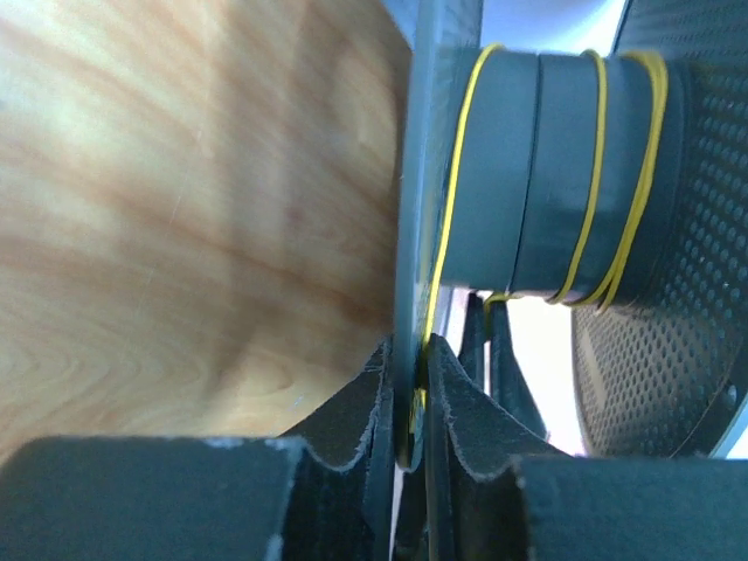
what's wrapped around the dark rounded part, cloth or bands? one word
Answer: bands
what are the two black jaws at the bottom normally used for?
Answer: gripping objects
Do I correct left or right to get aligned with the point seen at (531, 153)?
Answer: To bring the tool in line with the point seen at (531, 153), nudge it right.
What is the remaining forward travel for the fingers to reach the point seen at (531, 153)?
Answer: To be level with the point seen at (531, 153), the gripper must still advance 5.5 cm.
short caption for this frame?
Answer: Gripper near yellow-banded dark cylinder and wood-grain surface
